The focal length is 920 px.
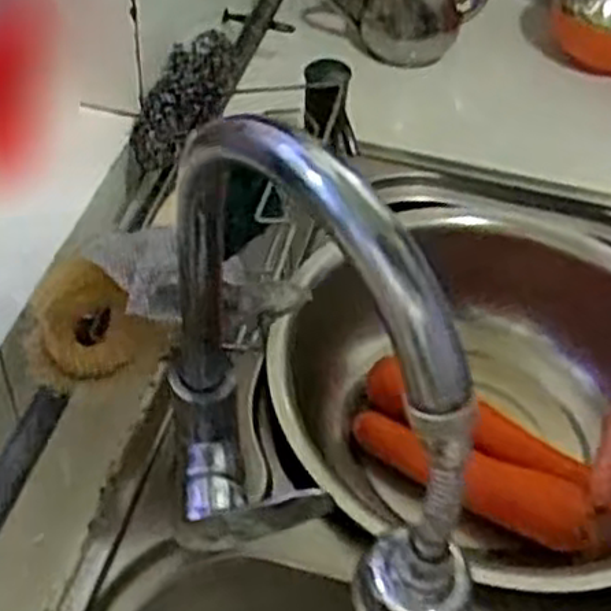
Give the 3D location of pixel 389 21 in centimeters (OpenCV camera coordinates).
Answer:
(8.0, -27.4, 88.2)

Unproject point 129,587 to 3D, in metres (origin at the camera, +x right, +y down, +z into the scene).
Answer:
(-0.111, 0.173, 0.579)

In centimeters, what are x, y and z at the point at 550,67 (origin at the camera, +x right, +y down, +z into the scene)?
(26.3, -26.2, 103.2)

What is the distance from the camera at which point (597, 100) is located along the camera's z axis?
3.384 ft

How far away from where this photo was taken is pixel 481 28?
3.341 ft

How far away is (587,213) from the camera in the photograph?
81.7 cm

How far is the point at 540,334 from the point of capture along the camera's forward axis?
2.497ft

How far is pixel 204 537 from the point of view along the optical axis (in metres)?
0.55

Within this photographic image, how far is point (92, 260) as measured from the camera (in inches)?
22.43

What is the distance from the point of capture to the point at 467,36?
101.9 centimetres

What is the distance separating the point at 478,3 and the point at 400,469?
18.61 inches

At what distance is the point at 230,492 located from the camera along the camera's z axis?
0.54 metres

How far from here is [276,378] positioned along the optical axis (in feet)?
2.30

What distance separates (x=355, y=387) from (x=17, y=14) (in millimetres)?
397
